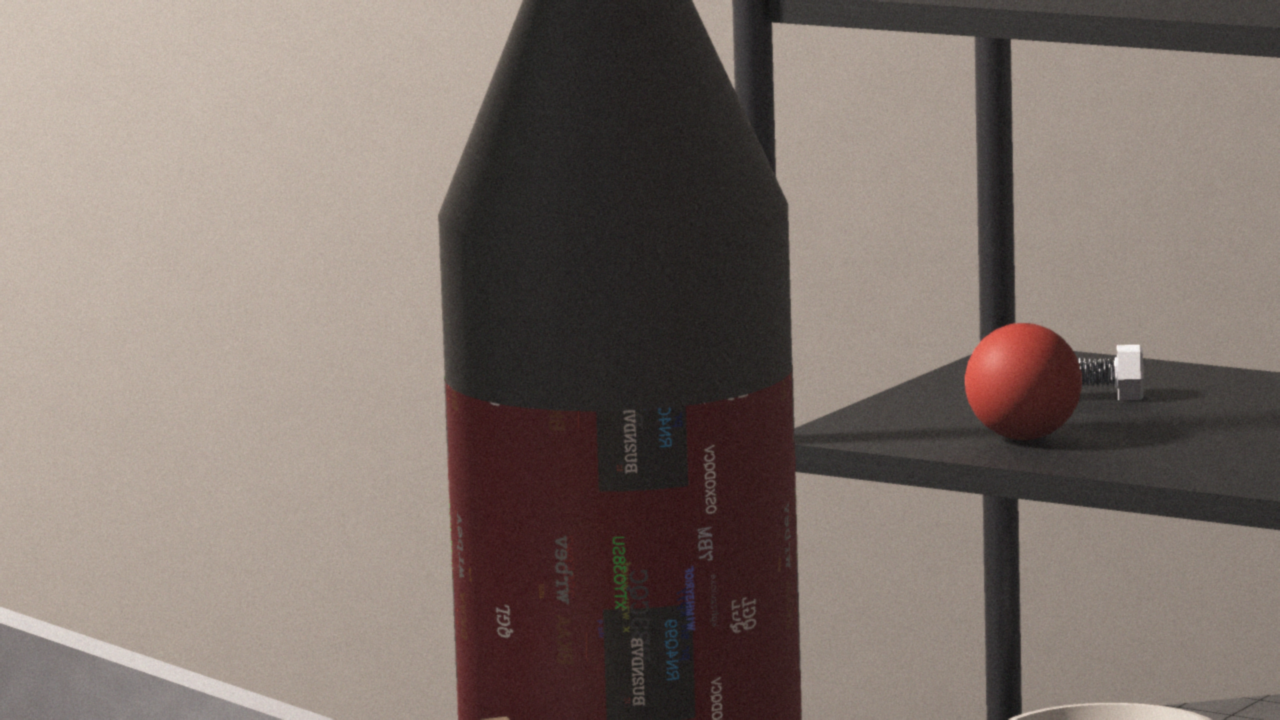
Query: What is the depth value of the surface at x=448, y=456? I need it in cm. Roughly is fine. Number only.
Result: 117
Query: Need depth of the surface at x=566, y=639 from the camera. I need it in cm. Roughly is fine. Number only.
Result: 115
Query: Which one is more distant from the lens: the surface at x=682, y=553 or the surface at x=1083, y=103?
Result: surface at x=1083, y=103
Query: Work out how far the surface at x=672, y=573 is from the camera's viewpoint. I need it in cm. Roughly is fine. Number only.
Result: 115
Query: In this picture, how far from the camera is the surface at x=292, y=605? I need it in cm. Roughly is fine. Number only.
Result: 435
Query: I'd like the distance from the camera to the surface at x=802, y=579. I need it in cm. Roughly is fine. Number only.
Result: 444
